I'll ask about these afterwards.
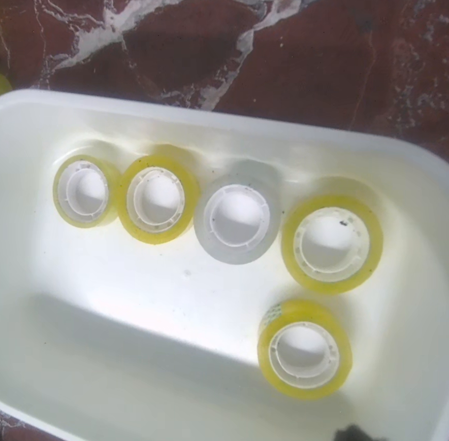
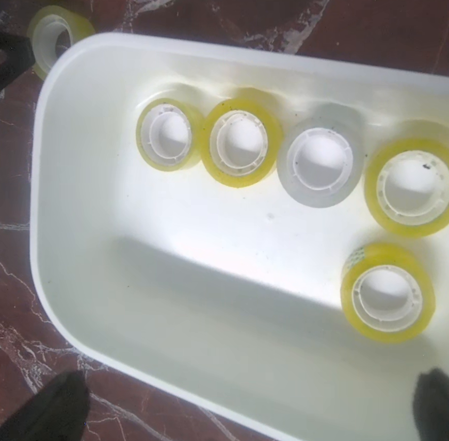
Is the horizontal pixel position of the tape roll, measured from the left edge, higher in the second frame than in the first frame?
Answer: yes
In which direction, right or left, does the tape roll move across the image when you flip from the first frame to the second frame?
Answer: right
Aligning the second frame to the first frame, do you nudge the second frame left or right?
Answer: left
